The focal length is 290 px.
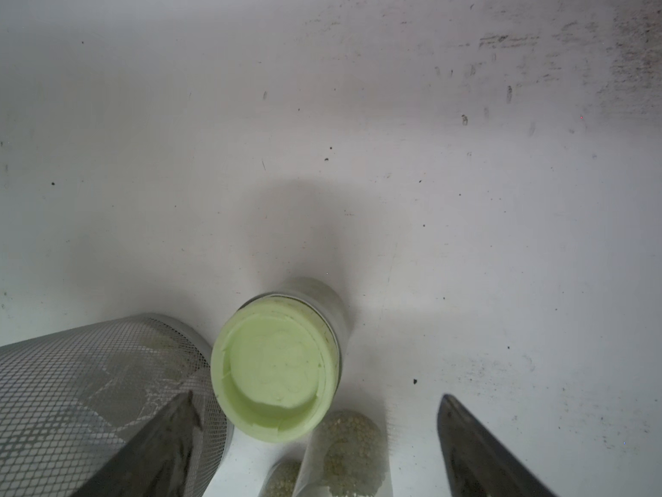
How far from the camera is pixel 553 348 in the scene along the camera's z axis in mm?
258

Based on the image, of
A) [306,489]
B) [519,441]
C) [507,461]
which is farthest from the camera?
[519,441]

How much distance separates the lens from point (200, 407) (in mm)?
246

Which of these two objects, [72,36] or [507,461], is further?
[72,36]

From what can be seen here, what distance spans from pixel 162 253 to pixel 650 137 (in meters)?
0.447

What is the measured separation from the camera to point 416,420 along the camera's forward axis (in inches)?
10.74

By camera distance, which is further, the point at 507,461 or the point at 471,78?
the point at 471,78

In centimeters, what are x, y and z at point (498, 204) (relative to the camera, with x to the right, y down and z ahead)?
(14.4, -3.5, 26.0)

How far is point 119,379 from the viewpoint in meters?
0.202

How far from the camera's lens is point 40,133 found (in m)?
0.313

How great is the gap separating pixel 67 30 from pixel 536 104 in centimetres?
48.7

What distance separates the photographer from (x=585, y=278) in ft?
0.834

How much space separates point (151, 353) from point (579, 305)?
0.363m

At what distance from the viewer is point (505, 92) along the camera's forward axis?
10.14 inches

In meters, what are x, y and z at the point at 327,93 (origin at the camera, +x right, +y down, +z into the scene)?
(-0.004, -0.137, 0.274)

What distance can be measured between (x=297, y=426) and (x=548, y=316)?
0.226m

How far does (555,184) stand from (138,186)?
1.312ft

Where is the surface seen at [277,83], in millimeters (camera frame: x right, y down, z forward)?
(-53, -151, 280)

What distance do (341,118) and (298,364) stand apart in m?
0.207

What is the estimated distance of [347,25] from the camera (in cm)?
27.1

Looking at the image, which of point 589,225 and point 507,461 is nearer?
point 507,461

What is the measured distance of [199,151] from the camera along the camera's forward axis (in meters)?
0.290

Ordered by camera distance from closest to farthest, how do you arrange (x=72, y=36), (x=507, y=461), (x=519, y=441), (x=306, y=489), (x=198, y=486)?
(x=507, y=461) < (x=306, y=489) < (x=198, y=486) < (x=519, y=441) < (x=72, y=36)
